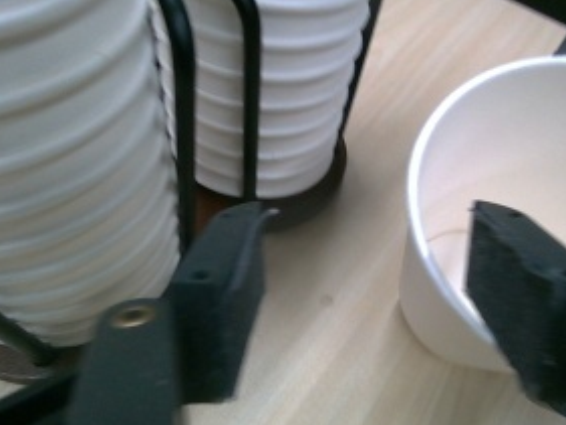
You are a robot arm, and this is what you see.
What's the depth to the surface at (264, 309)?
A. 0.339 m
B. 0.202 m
B
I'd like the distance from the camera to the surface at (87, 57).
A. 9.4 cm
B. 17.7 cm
A
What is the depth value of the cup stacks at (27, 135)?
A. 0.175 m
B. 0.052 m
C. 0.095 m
C
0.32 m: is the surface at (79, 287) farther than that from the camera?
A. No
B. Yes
A
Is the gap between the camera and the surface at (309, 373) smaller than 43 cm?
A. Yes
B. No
A
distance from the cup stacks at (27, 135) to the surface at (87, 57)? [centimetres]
2.1 cm.
